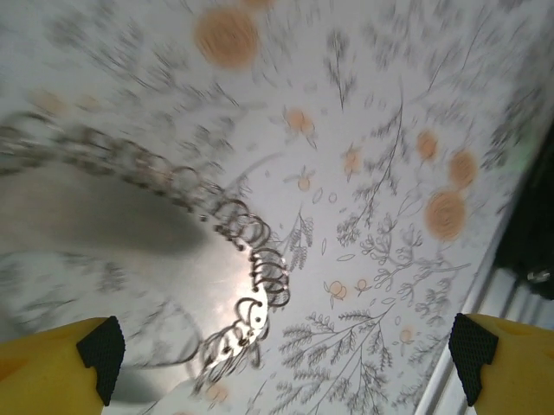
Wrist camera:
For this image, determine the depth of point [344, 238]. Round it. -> 23 cm
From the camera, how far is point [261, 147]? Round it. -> 21 cm
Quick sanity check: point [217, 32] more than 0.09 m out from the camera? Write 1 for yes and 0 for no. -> 1
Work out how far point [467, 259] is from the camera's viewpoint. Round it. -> 27 cm
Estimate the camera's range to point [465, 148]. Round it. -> 27 cm
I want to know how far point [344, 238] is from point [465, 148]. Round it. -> 13 cm
